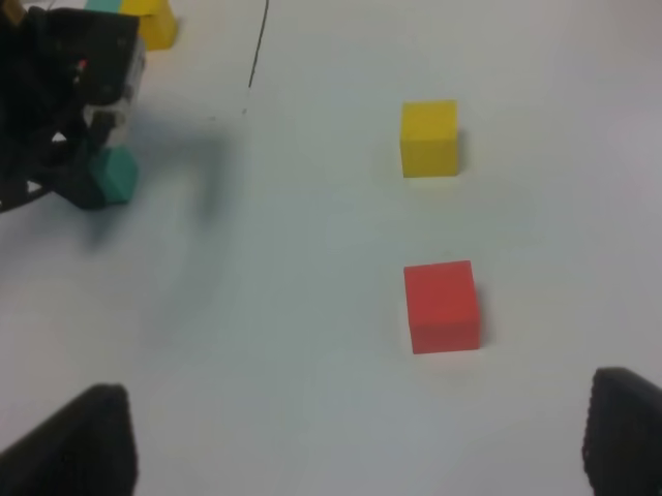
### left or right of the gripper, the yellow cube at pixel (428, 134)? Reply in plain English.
Confirmed: right.

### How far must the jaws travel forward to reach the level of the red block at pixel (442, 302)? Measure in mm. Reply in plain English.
224 millimetres from the fingertips.

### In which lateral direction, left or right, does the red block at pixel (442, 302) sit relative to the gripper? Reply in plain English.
Right!

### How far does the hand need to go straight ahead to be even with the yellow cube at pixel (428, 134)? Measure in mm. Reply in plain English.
Roughly 341 millimetres.

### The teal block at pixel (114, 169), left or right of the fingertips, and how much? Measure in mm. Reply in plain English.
Looks like 160 millimetres to the left.

